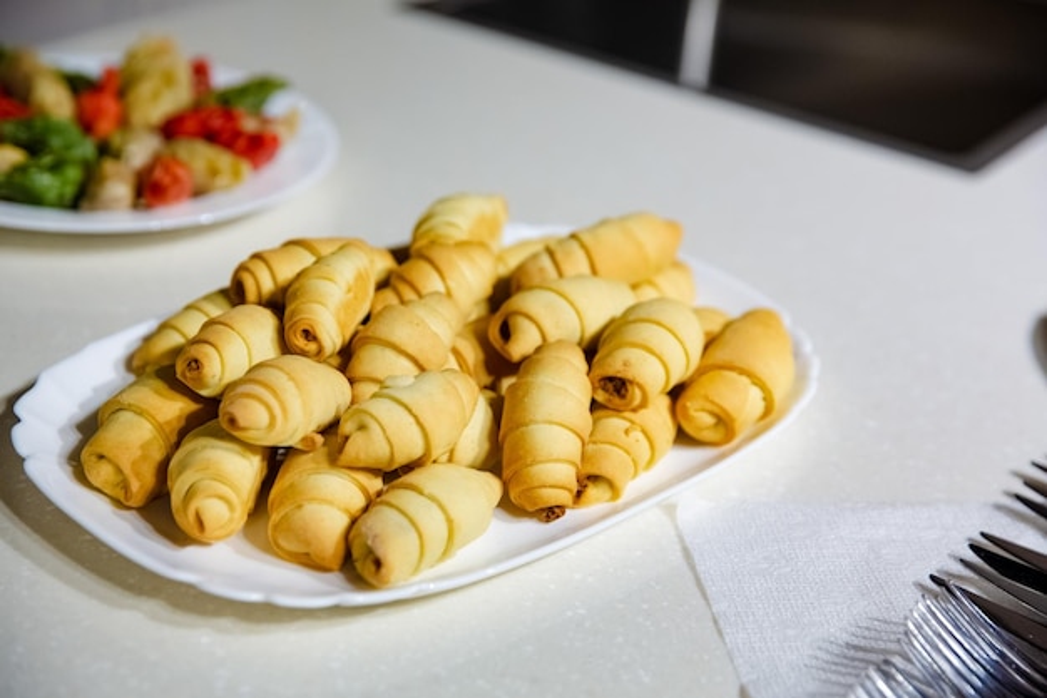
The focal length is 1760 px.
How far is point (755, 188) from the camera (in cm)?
114.2
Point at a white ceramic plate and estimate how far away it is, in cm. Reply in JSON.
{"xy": [253, 554], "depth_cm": 71.0}
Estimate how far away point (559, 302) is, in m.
0.801
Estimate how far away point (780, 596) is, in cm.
73.2
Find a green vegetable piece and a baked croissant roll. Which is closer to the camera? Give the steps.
Green vegetable piece: pixel (250, 92), depth ≈ 114.2 cm
Baked croissant roll: pixel (546, 429), depth ≈ 73.5 cm
Compare the depths: 73.5 < 114.2
Closer: baked croissant roll
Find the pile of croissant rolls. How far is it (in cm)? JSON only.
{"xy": [432, 389], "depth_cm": 72.8}
